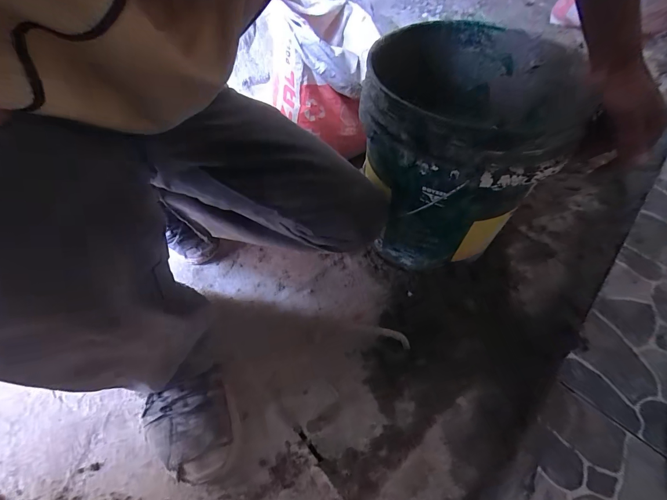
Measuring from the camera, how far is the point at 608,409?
1.476 ft

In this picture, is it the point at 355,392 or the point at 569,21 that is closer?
the point at 355,392

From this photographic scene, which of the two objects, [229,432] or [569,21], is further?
[569,21]

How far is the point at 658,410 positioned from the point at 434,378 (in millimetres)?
312

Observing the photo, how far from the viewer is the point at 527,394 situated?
455mm

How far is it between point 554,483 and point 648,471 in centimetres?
13.2

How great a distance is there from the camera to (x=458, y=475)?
1.406 feet

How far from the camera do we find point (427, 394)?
482 millimetres

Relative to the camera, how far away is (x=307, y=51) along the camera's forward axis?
2.000ft

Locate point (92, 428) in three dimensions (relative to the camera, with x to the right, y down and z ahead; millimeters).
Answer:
(-332, 246, 447)

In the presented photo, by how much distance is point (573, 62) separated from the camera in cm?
43.0

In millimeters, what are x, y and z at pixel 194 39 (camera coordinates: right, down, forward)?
(-79, -120, 185)

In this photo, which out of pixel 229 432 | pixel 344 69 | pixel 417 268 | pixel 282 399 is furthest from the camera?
pixel 344 69

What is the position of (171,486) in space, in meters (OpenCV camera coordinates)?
(-0.205, 0.299, 0.411)

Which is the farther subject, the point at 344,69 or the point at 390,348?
the point at 344,69

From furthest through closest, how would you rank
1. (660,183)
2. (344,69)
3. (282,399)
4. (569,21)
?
(569,21)
(660,183)
(344,69)
(282,399)

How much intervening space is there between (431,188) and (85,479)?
581 mm

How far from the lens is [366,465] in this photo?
1.418ft

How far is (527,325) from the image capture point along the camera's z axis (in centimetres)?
50.2

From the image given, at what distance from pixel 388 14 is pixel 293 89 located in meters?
1.139

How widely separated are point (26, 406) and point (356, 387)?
0.469m

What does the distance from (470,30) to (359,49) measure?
1.123ft

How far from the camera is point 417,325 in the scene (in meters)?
0.531
